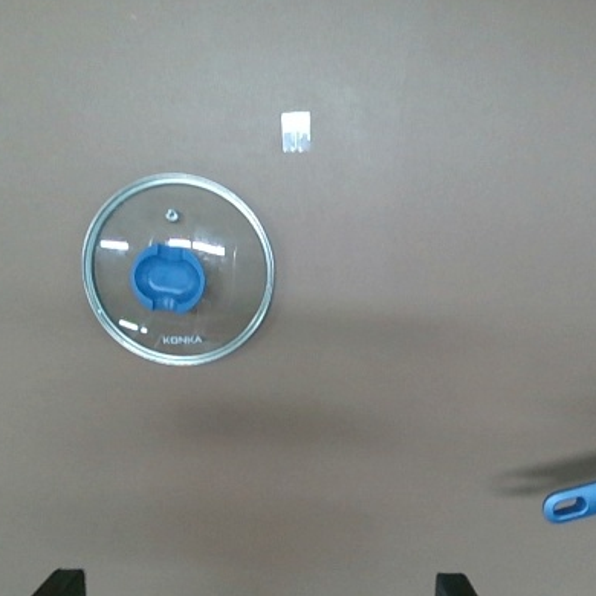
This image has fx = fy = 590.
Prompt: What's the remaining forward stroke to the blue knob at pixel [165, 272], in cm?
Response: approximately 33.5 cm

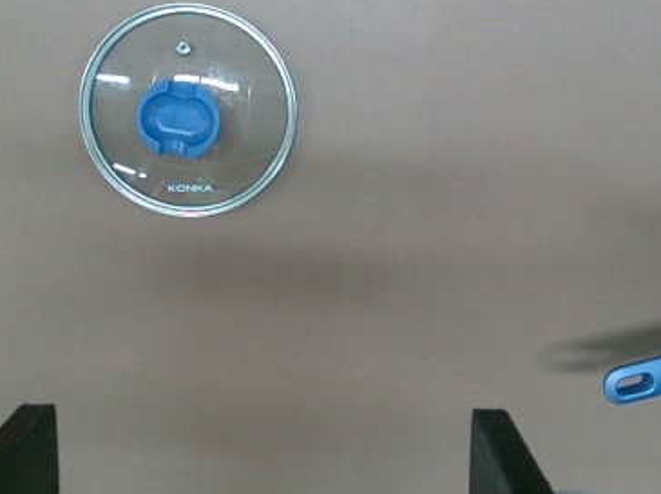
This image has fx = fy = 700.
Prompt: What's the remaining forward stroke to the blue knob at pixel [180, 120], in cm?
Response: approximately 35.6 cm

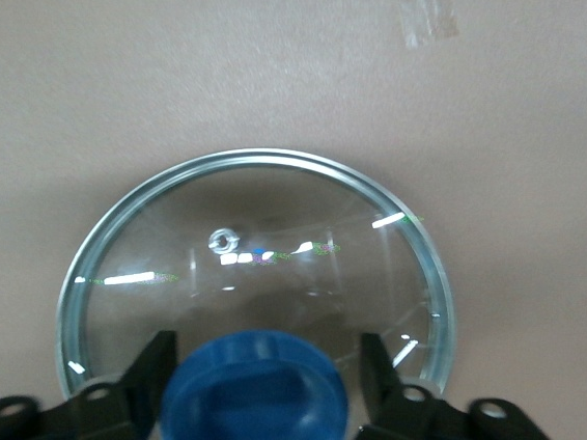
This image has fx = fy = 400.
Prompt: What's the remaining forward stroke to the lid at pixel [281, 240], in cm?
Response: approximately 1.4 cm

